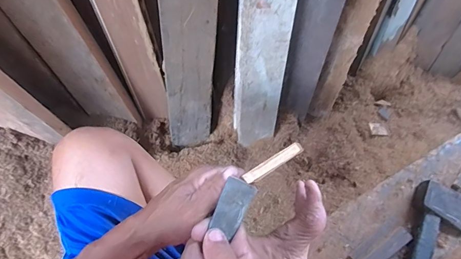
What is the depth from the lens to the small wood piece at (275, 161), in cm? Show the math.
Edge pixels: (244, 181), (301, 145)
True span parallel to the image plane ≈ 6.5 cm
Span in the image = sqrt((301 - 244)^2 + (181 - 145)^2) = 67 px
Focal length ≈ 350 px
Distance = focal length * true span / span in the image = 350 * 6.5 / 67 = 34.0 cm
